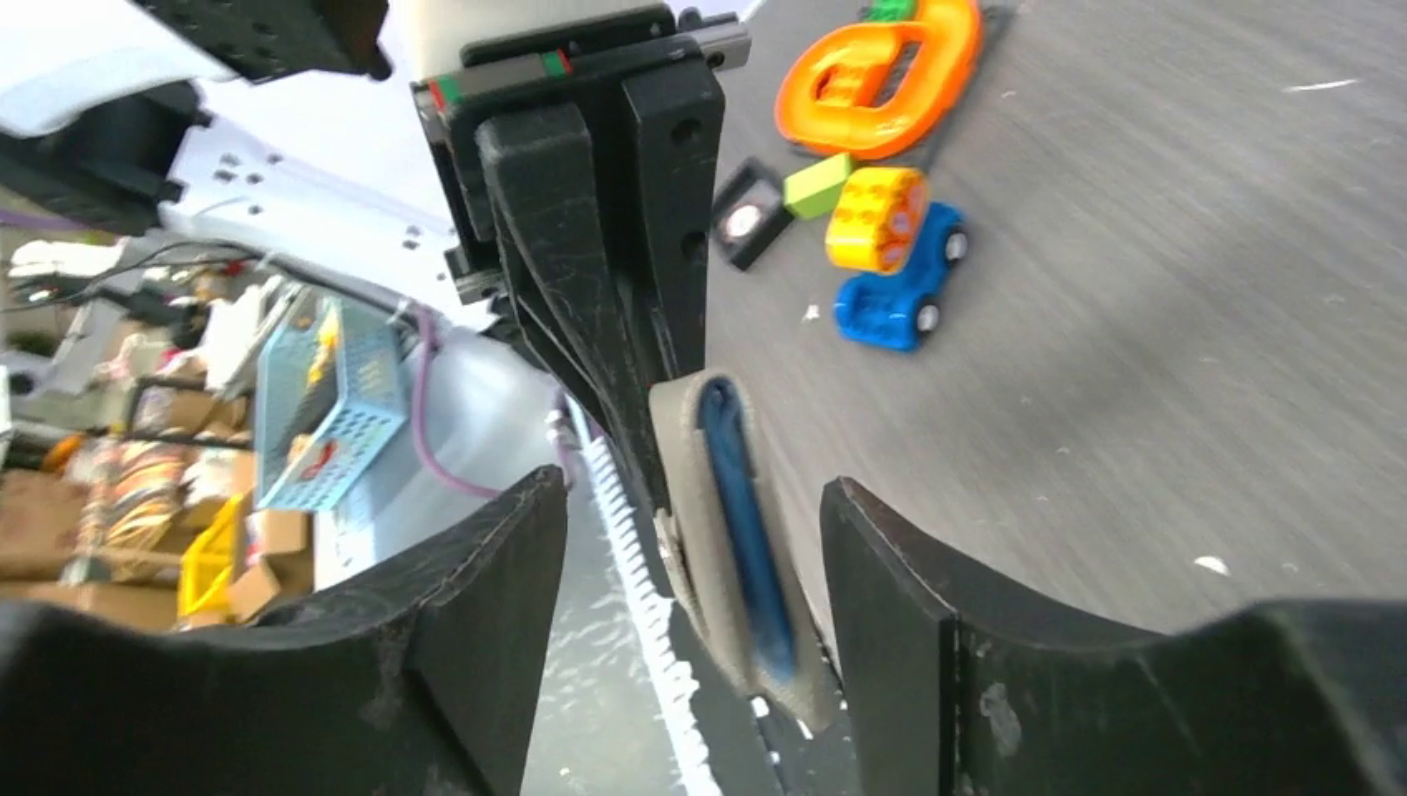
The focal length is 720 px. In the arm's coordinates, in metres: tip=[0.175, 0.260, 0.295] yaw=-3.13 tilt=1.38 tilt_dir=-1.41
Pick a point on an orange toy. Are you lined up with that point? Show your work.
Orange toy: at (828, 120)
Spot straight below the gripper: (699, 484)
Error right in the picture ≈ -0.077 m, after correcting for the viewing angle (in raw pixels, the point is right of the landing spot)
Error up in the picture ≈ 0.359 m
Picture right, in the arm's axes = (cos(yaw), sin(yaw)) = (cos(-3.13), sin(-3.13)) = (-1.000, -0.012)
Picture up, in the arm's axes = (-sin(yaw), cos(yaw)) = (0.012, -1.000)
Move = error right × picture right + error up × picture up = -0.077 × (-1.000, -0.012) + 0.359 × (0.012, -1.000) = (0.081, -0.358) m
Target = tip + move = (0.175, 0.260) + (0.081, -0.358) = (0.256, -0.098) m
Distance to move = √(0.081² + (-0.358)²) = 0.367 m
Lined up (within 0.02 m)? 0.367 ≥ 0.02, so no
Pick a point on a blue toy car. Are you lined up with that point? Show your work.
Blue toy car: at (886, 305)
Spot straight below the gripper: (699, 484)
Error right in the picture ≈ -0.055 m, after correcting for the viewing angle (in raw pixels, the point is right of the landing spot)
Error up in the picture ≈ 0.196 m
Picture right, in the arm's axes = (cos(yaw), sin(yaw)) = (cos(-3.13), sin(-3.13)) = (-1.000, -0.012)
Picture up, in the arm's axes = (-sin(yaw), cos(yaw)) = (0.012, -1.000)
Move = error right × picture right + error up × picture up = -0.055 × (-1.000, -0.012) + 0.196 × (0.012, -1.000) = (0.057, -0.195) m
Target = tip + move = (0.175, 0.260) + (0.057, -0.195) = (0.232, 0.065) m
Distance to move = √(0.057² + (-0.195)²) = 0.203 m
Lined up (within 0.02 m)? 0.203 ≥ 0.02, so no
